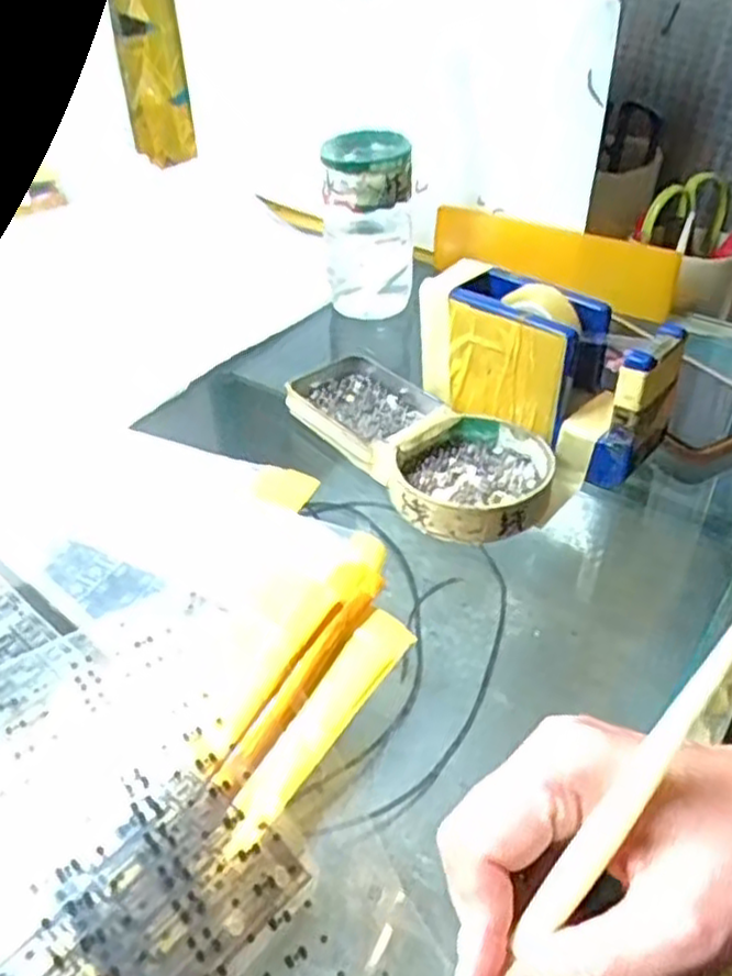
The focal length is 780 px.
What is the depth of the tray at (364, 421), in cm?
46.7
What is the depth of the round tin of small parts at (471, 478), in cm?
41.3
